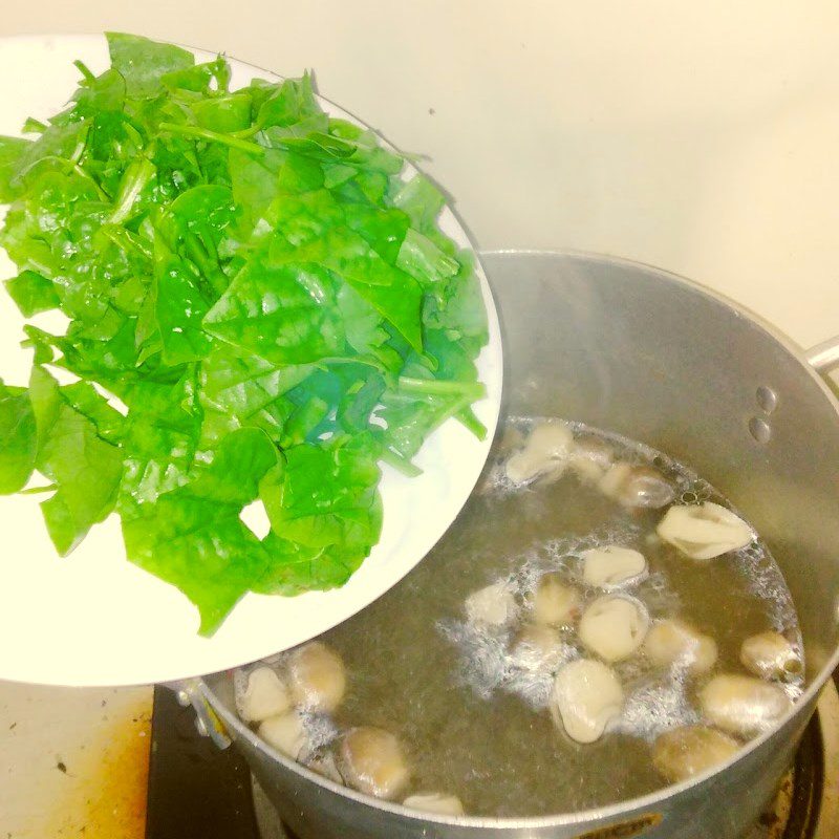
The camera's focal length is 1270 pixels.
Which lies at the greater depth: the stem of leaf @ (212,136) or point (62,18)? Measured from the camera, the farther of the stem of leaf @ (212,136) and point (62,18) is point (62,18).
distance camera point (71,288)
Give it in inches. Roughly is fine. In camera coordinates, point (71,288) has a depth of 14 inches.
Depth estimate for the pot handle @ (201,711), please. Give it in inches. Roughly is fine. The z-distance from the camera to the pot handle @ (201,711) is 16 inches.
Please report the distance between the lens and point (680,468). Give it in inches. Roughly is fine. The scene depth at point (680,468) is 19 inches.
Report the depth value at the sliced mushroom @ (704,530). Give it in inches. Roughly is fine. The distance between the lens and the sliced mushroom @ (704,530) is 18 inches.
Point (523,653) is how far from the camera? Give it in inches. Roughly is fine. Looking through the camera, point (523,653) is about 17 inches away.
